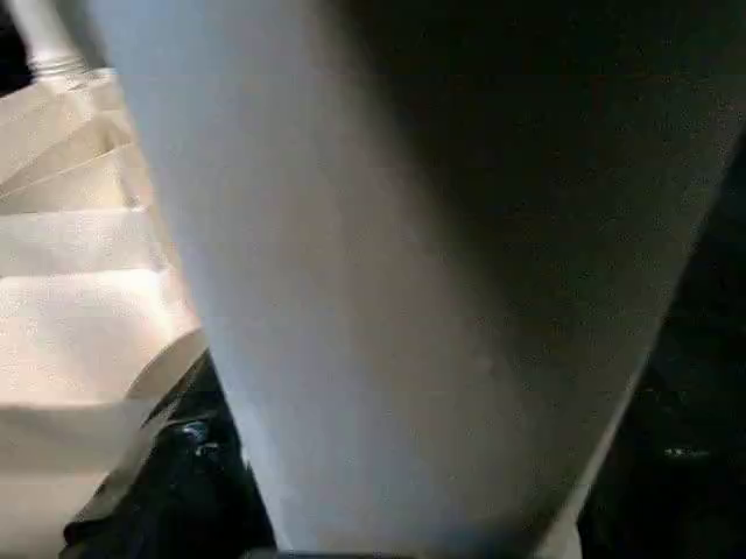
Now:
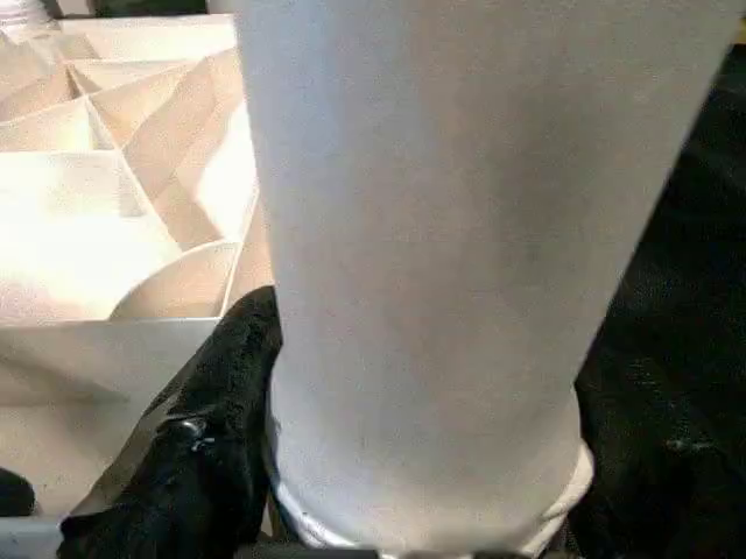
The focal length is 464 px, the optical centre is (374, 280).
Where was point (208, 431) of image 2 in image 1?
on the gripper
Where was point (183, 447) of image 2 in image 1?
on the gripper
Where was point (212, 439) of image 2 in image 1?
on the gripper
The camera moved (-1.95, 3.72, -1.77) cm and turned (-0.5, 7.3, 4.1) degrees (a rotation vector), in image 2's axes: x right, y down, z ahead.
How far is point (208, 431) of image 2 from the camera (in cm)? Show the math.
Same point in image 1: it moves with the camera, so can't triangulate
Estimated depth ~ 7.1 cm
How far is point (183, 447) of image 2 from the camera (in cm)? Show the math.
Same point in image 1: it moves with the camera, so can't triangulate
Estimated depth ~ 6.8 cm
